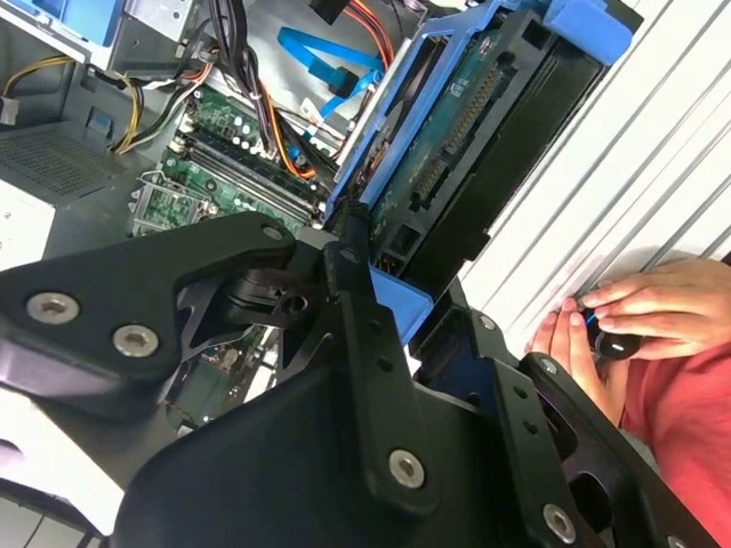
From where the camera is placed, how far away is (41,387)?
0.061 meters

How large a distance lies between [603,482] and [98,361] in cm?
9.7

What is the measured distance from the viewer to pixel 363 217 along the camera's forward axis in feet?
0.484

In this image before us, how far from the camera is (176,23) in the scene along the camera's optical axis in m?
0.257

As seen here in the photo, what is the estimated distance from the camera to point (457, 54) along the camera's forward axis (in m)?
0.132

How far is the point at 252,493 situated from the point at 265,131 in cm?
35.4

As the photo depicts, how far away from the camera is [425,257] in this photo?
0.129 m

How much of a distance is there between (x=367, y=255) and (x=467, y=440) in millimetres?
56

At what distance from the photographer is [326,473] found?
65mm

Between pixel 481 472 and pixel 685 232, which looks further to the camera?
pixel 685 232

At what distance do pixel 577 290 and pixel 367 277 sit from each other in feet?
1.465

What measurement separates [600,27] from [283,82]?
1.199ft

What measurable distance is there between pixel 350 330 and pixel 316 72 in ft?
0.647

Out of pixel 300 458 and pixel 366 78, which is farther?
pixel 366 78

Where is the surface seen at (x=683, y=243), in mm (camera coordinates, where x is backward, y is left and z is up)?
(-461, -330, 29)

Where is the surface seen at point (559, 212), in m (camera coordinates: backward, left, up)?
(-0.457, -0.198, 0.060)

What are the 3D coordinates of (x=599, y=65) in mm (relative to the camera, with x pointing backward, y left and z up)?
(-104, -54, 48)

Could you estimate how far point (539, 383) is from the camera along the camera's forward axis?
11.3 centimetres

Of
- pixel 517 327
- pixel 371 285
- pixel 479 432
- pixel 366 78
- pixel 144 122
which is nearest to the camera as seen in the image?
pixel 479 432

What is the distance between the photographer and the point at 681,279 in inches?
16.91

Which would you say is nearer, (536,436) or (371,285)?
(536,436)

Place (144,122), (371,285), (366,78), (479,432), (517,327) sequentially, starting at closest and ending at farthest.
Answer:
(479,432)
(371,285)
(366,78)
(144,122)
(517,327)

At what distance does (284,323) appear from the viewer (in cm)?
10.9
